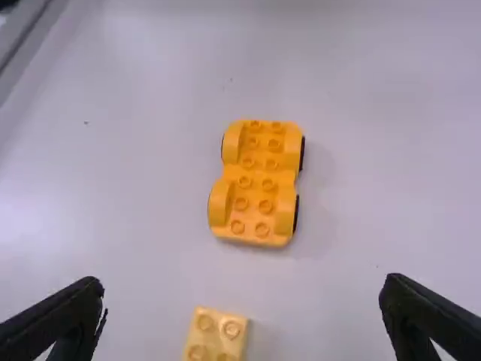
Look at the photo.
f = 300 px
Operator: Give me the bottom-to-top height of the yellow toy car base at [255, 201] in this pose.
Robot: About 3.2 cm
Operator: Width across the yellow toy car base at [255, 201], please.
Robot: About 5.2 cm
